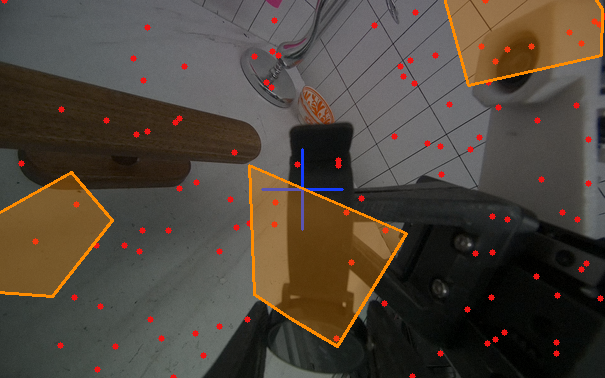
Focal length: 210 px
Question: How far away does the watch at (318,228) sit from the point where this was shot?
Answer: That's 73 millimetres.

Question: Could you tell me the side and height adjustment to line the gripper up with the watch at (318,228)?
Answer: Move 2 millimetres to the right and 44 millimetres up.

